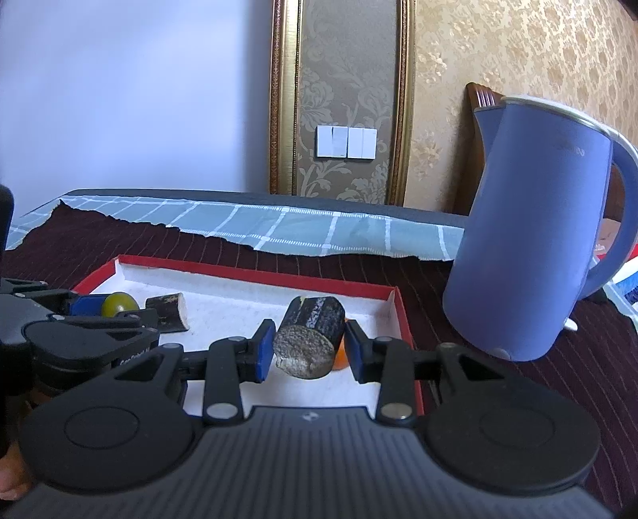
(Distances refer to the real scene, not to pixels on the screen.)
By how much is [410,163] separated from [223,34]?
28.12 inches

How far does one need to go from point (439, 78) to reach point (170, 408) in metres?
1.031

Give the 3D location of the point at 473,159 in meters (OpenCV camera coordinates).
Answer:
(0.537, -0.305, 0.833)

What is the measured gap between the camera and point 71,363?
81 mm

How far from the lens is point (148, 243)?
0.400 meters

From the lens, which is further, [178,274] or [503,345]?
[178,274]

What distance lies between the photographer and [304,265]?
36.1 cm

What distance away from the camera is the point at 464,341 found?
0.252 metres

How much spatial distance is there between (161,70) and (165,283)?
786 millimetres

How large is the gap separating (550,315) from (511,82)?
3.433 feet

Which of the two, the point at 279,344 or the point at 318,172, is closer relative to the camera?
the point at 279,344

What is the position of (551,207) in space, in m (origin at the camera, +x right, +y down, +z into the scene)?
(0.189, -0.036, 0.173)

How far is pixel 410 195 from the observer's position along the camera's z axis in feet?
3.084

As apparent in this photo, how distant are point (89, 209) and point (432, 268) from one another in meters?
0.698

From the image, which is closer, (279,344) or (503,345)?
(279,344)

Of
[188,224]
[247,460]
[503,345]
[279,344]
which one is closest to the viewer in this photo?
[247,460]

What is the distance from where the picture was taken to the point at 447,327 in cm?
27.0

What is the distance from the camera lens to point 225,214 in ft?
1.676

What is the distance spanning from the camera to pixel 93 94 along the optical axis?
702mm

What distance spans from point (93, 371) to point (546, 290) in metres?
0.307

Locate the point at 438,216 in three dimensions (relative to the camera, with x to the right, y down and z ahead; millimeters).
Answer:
(249, -72, 534)

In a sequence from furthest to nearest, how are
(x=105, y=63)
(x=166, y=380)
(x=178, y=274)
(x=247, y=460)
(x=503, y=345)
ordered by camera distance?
1. (x=105, y=63)
2. (x=178, y=274)
3. (x=503, y=345)
4. (x=166, y=380)
5. (x=247, y=460)

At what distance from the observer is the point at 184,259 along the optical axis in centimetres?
36.6
